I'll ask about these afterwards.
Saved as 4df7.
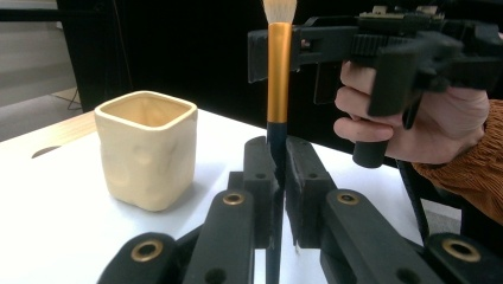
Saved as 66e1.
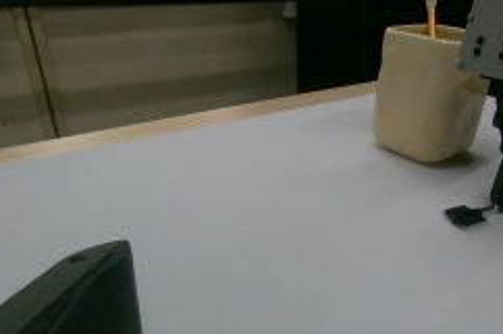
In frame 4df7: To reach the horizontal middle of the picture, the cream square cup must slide right.
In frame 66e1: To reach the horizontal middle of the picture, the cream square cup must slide left.
